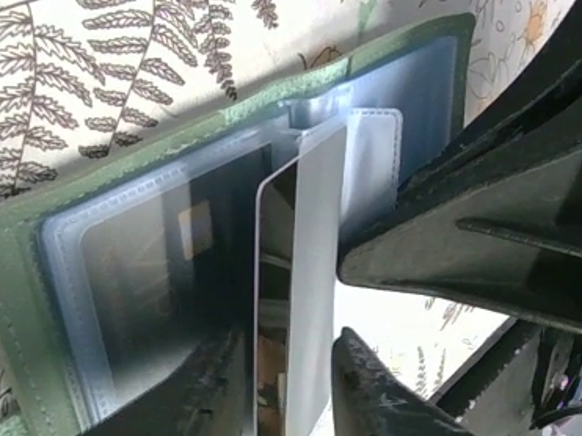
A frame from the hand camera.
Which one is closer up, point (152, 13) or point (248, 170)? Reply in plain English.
In the depth comparison of point (152, 13) and point (248, 170), the closer one is point (152, 13).
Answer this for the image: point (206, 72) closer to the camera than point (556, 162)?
Yes.
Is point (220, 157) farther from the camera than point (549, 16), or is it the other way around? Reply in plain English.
From the camera's viewpoint, the farther of point (220, 157) and point (549, 16) is point (549, 16).
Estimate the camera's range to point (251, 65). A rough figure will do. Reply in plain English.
Seen from the camera, point (251, 65) lies at a depth of 6 in.
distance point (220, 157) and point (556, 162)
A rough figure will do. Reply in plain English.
In the real scene, point (220, 157) and point (556, 162) are separated by 3 in, point to point.
